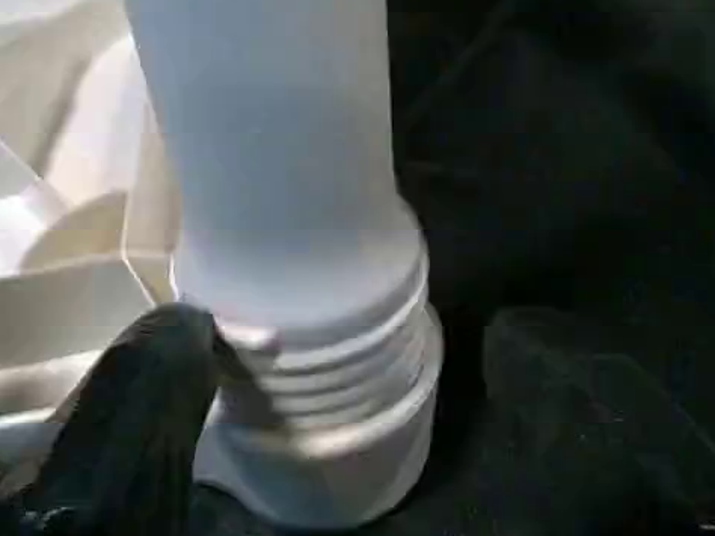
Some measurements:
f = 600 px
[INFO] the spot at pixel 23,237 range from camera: 24 cm
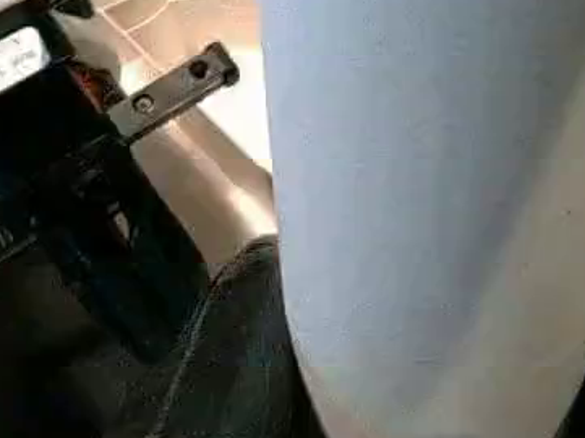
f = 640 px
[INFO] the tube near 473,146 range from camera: 5 cm
